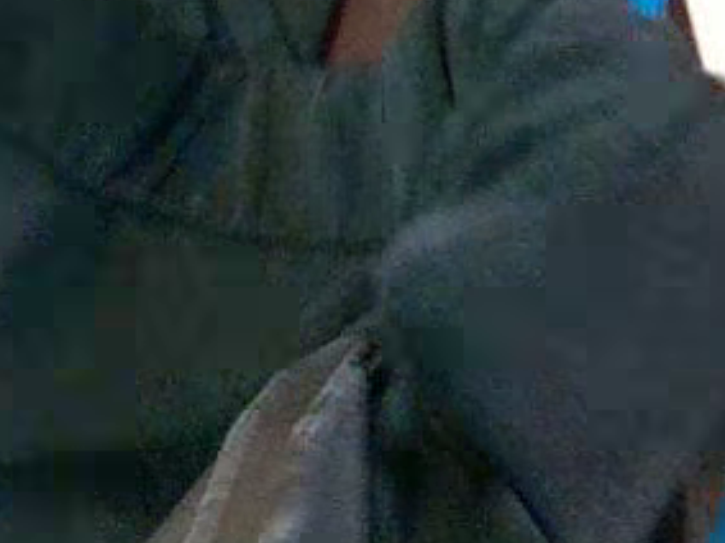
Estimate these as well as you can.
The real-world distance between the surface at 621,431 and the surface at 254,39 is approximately 22.5 centimetres.
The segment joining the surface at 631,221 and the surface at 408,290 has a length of 2.1 centimetres.
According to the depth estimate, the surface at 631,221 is 9.4 centimetres from the camera.
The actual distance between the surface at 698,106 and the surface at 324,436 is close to 4.6 centimetres.
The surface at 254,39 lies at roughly 29.9 centimetres from the camera.
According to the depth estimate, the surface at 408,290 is 9.4 centimetres from the camera.
